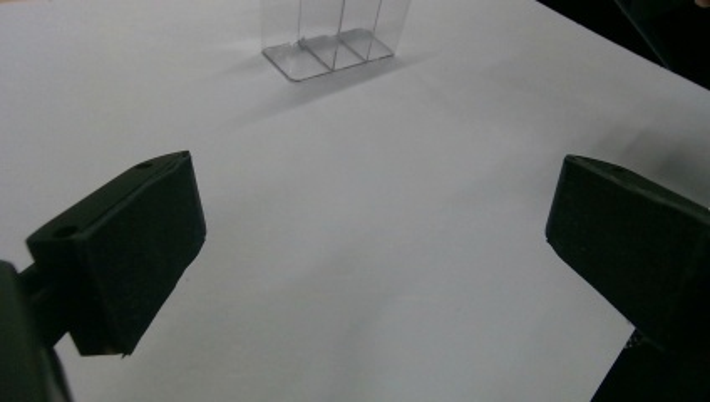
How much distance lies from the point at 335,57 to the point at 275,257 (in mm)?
199

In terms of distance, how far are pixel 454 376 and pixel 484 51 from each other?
0.369 meters

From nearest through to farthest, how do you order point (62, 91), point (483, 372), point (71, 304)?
point (71, 304) → point (483, 372) → point (62, 91)

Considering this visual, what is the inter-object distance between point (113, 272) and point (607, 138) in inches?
16.62

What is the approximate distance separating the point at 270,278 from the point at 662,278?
173 mm

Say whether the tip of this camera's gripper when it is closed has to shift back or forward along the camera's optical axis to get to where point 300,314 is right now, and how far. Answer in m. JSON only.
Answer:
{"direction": "forward", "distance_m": 0.084}

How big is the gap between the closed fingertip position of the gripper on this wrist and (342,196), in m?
0.140

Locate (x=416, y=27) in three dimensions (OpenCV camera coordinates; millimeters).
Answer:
(71, -204, 425)

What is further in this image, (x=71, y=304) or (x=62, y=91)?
(x=62, y=91)

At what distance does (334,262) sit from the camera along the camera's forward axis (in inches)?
8.47

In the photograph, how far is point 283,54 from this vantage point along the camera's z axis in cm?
30.7

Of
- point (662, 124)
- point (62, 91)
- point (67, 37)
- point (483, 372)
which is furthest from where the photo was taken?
point (662, 124)

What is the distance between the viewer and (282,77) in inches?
12.49

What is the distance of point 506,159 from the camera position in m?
0.306

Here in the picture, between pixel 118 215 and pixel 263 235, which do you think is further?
pixel 263 235

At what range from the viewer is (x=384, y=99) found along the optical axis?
12.81 inches

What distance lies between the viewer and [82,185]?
0.702 ft

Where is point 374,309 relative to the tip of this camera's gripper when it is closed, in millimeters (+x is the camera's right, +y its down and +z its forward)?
(6, 64, 94)

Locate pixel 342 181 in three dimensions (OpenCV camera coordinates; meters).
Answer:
(-0.009, -0.014, 0.256)

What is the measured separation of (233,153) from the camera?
25.3 cm

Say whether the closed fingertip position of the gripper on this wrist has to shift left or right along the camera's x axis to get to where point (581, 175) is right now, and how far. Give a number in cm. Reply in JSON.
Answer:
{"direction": "right", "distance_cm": 4.6}

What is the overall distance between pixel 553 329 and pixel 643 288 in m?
0.170

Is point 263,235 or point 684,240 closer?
point 684,240

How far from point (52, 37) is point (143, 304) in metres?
0.340

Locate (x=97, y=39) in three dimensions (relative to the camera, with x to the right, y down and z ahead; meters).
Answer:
(-0.217, -0.136, 0.303)

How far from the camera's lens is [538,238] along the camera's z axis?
0.258 meters

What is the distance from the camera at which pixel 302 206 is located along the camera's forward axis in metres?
0.235
